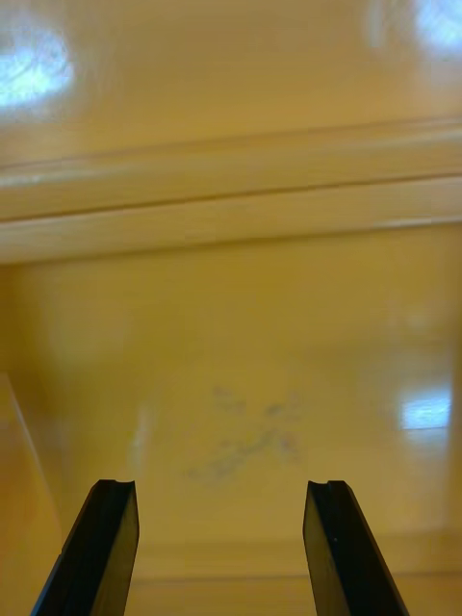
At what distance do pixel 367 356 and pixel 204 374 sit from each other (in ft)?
0.31

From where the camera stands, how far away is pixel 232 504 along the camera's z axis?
25.9 cm

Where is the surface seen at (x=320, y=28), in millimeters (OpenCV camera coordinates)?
(42, -120, 161)

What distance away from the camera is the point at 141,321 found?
213 mm

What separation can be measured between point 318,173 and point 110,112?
4.32 inches

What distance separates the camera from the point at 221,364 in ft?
0.72

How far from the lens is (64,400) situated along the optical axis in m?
0.23

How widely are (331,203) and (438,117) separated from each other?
9.4 cm

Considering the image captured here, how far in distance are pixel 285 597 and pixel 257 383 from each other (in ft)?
0.57

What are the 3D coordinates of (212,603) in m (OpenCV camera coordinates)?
(-0.008, 0.216, 0.275)

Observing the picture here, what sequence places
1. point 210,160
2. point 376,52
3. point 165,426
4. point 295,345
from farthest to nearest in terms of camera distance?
point 165,426 → point 295,345 → point 376,52 → point 210,160

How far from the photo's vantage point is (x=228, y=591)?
0.28m

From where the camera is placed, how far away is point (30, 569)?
243mm

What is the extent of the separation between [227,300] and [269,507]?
0.15 meters

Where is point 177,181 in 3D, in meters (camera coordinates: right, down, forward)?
(-0.015, -0.041, 0.124)

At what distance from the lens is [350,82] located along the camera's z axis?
0.17m

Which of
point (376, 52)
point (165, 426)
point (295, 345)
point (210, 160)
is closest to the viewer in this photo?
point (210, 160)

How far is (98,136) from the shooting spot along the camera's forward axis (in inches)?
7.04

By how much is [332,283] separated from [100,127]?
0.454ft

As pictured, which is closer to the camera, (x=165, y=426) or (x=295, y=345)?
(x=295, y=345)

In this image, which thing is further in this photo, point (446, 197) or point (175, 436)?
point (175, 436)

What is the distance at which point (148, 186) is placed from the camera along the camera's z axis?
4.92 inches
